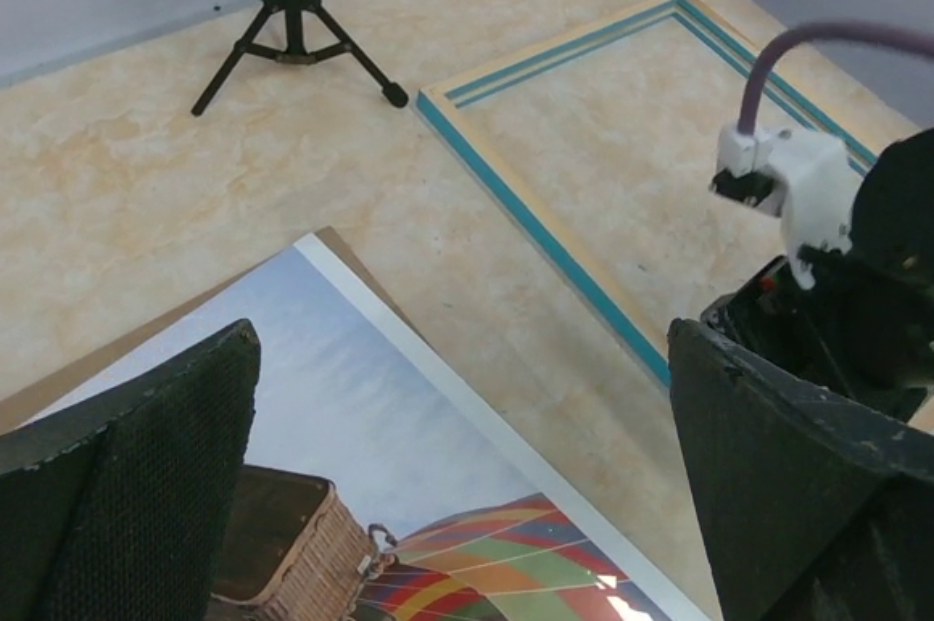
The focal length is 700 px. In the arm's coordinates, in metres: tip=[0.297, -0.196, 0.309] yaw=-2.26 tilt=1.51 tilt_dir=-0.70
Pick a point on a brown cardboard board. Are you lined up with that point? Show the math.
Brown cardboard board: at (84, 369)
Spot straight below the gripper: (389, 595)
Offset right in the image ~ -0.194 m
Offset up in the image ~ 0.119 m
Image right, in the arm's axes = (cos(yaw), sin(yaw)) = (cos(-2.26), sin(-2.26)) = (-0.636, -0.772)
Image up, in the arm's axes = (-sin(yaw), cos(yaw)) = (0.772, -0.636)
Move = offset right * image right + offset up * image up = -0.194 * (-0.636, -0.772) + 0.119 * (0.772, -0.636) = (0.215, 0.074) m
Goal = tip + move = (0.297, -0.196) + (0.215, 0.074) = (0.512, -0.122) m
Length of the move = sqrt(0.215**2 + 0.074**2) = 0.227 m
Lined up (within 0.02 m)? 0.227 >= 0.02, so no
